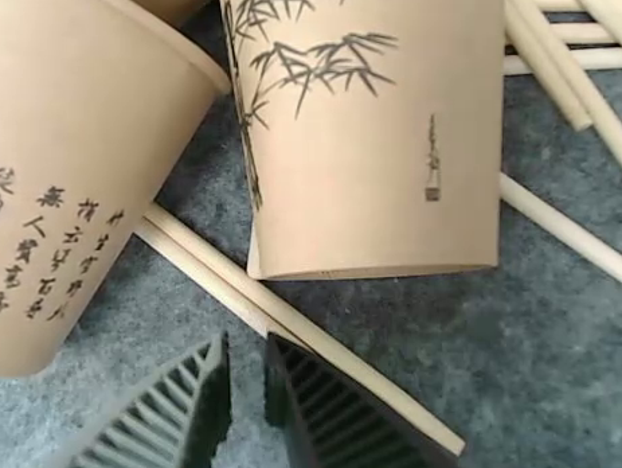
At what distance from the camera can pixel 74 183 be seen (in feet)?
0.421

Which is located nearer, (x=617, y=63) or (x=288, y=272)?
(x=288, y=272)

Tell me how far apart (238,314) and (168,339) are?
22 millimetres

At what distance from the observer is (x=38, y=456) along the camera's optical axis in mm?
162

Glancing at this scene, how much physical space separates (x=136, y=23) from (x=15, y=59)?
0.081 ft

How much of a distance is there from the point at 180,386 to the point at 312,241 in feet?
0.124

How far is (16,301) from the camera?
0.429 feet

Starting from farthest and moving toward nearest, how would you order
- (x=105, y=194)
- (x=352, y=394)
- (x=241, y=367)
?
(x=241, y=367)
(x=105, y=194)
(x=352, y=394)

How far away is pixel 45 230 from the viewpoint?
0.128 m

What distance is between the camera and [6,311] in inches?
5.13

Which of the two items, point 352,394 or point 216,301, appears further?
point 216,301

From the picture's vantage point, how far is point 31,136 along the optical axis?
0.398ft

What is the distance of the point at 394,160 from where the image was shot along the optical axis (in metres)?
0.117

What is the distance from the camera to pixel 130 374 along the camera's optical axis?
6.52 inches

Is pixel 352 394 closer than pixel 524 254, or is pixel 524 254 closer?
pixel 352 394

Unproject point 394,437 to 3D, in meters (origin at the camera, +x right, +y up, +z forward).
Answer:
(0.014, -0.033, 0.099)

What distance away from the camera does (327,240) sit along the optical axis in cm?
11.9

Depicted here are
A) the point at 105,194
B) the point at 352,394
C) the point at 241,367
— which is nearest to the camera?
the point at 352,394

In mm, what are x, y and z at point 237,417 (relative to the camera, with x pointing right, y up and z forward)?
(-20, -49, 158)

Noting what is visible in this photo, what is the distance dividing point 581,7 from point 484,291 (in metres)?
0.087

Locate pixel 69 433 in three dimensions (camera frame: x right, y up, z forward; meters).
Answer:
(-0.066, -0.055, 0.162)

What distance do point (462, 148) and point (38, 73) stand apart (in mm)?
85

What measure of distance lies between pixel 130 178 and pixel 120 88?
0.021 metres
